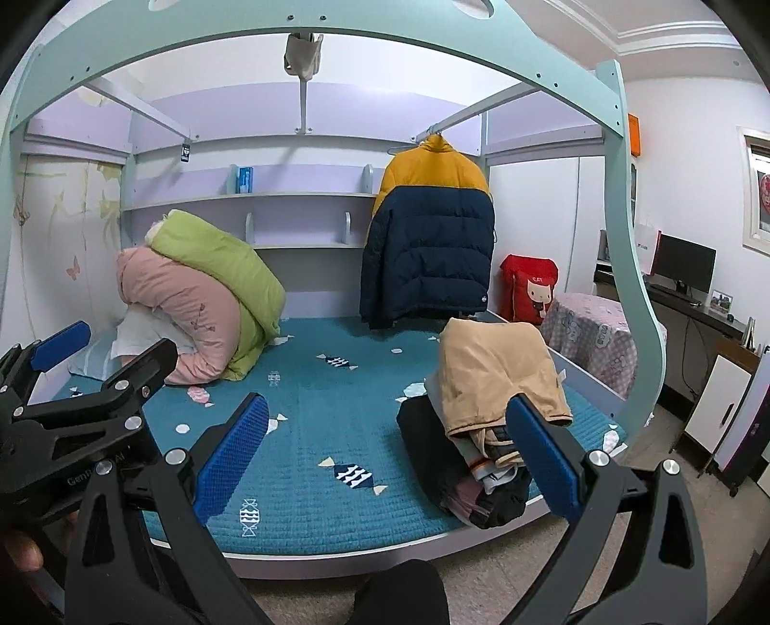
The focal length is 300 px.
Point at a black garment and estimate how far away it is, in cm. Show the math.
Pixel: (429, 248)
Endpoints: (425, 311), (430, 186)
Size in the image = √((430 - 425)² + (311 - 186)²) = 125 px
Physical size ≈ 53.5 cm
Depth = focal length · physical size / size in the image = 300 · 53.5 / 125 = 128.4 cm
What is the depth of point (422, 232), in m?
1.167
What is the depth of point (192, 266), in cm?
83.0
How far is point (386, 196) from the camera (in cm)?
107.5
